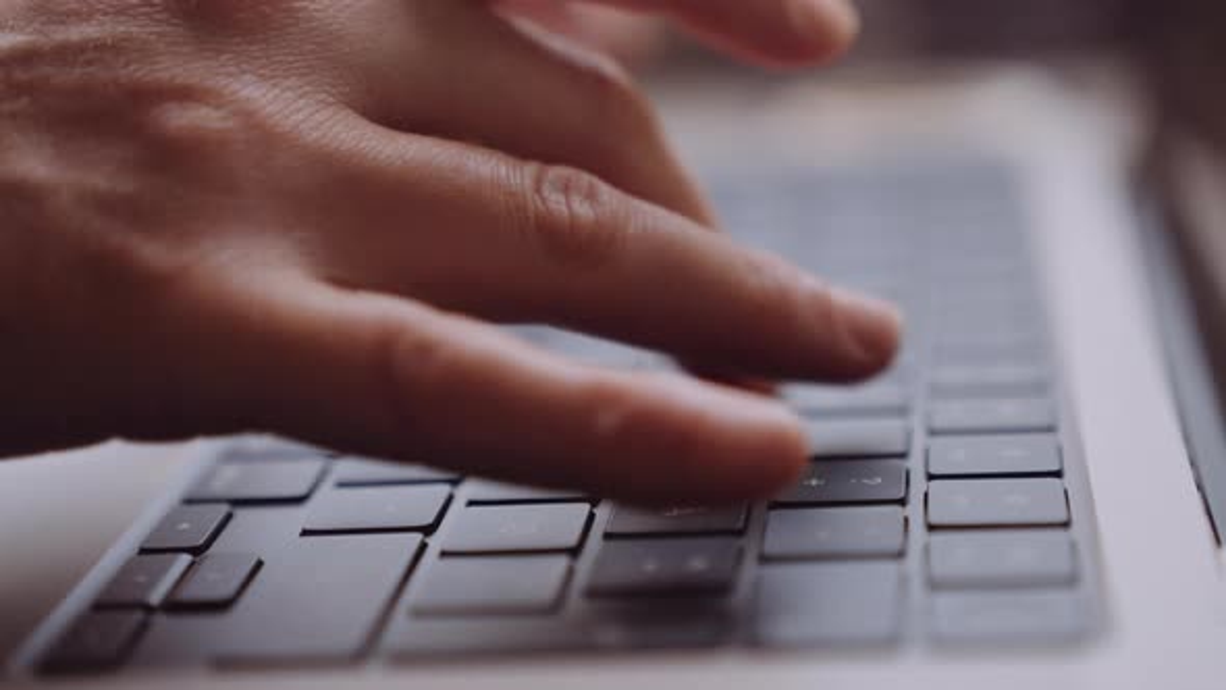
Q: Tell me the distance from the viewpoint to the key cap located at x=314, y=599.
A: Maybe 221 mm.
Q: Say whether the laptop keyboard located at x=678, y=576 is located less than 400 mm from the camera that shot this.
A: yes
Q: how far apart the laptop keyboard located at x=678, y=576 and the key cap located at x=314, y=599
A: Roughly 42 mm.
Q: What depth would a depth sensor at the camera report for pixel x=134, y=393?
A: Estimated at 226 mm.
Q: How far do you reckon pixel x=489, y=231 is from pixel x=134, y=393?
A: Estimated: 49 mm.
